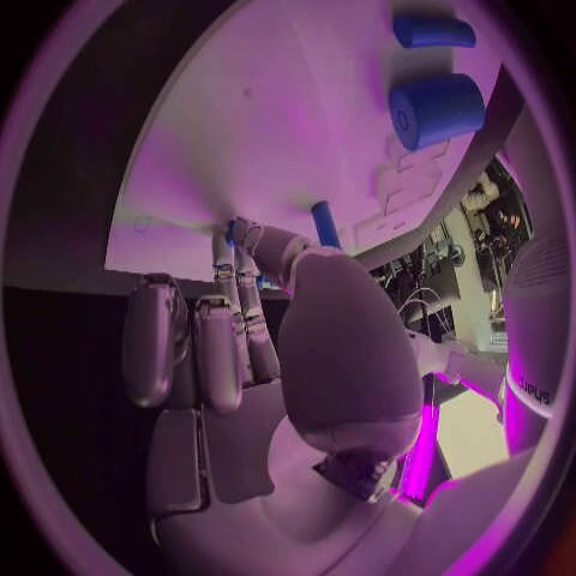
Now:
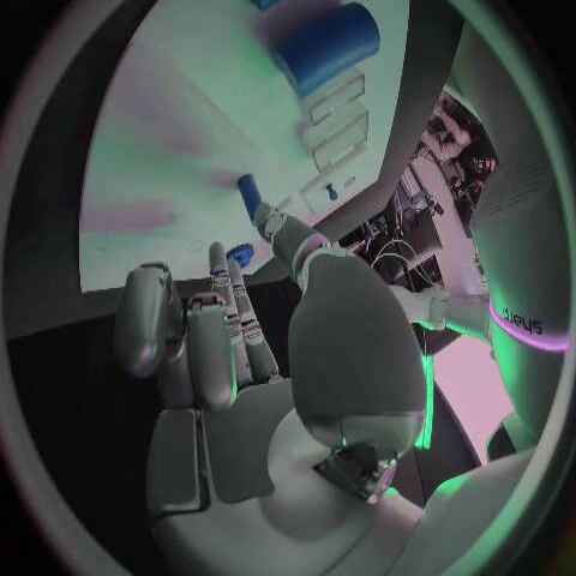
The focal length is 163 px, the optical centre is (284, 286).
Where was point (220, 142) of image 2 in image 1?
[312, 158]
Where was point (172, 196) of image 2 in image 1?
[243, 197]
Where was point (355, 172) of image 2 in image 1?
[407, 218]
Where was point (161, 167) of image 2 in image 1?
[243, 161]
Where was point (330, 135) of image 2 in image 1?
[407, 184]
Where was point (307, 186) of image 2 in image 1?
[363, 222]
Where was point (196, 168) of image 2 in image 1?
[278, 176]
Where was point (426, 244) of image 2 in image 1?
[445, 292]
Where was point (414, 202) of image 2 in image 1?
[439, 248]
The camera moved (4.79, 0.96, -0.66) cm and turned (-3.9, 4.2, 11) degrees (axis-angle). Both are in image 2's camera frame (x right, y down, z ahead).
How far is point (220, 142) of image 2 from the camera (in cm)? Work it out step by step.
Same point in image 1: (312, 158)
Lens distortion: too large to triangulate
Depth ≈ 10.2 cm
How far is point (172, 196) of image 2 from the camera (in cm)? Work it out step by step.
Same point in image 1: (243, 197)
Lens distortion: too large to triangulate
Depth ≈ 11.2 cm
